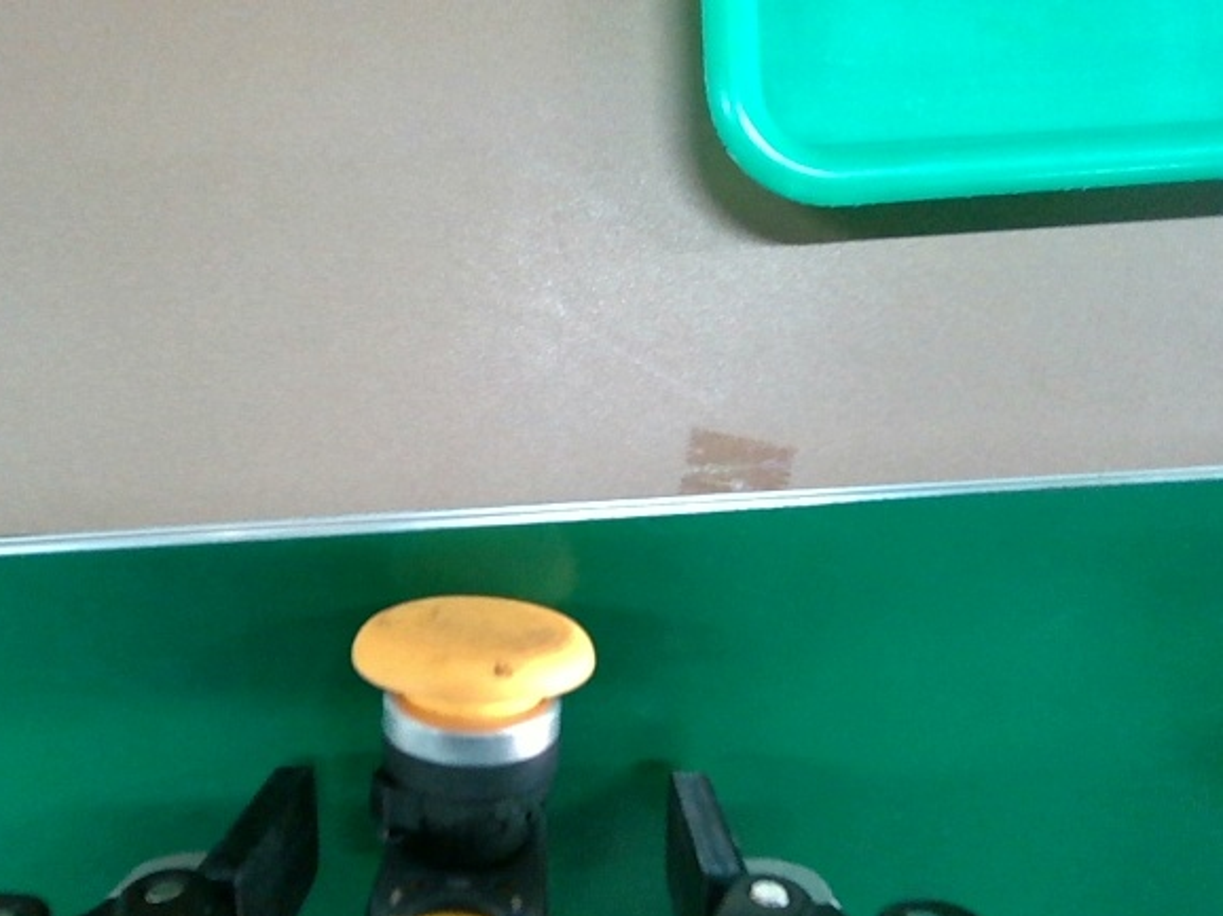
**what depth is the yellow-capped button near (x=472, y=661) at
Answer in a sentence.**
The camera is separated from the yellow-capped button near (x=472, y=661) by 5.2 in.

